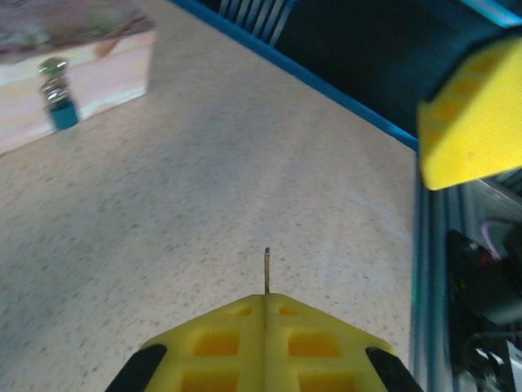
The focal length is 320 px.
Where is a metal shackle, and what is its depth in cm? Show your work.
Location: (59, 102)
Opposite edges: (44, 96), (69, 91)
Size in pixels = √((69 − 44)² + (96 − 91)²) = 25 px
Actual size ≈ 2.1 cm
Depth = focal length × actual size / size in pixels = 320 × 2.1 / 25 = 26.9 cm
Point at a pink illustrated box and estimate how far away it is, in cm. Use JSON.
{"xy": [90, 77], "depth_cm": 29.2}
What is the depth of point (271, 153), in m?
0.407
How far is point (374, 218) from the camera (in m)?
0.411
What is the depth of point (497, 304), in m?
0.340
